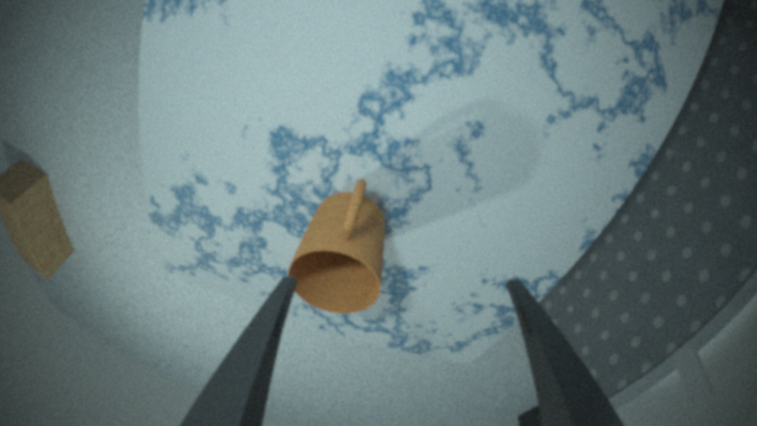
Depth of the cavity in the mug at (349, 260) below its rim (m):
0.09
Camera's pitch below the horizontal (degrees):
55
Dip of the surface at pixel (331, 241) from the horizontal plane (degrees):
90
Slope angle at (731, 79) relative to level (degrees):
90
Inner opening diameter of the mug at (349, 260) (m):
0.09
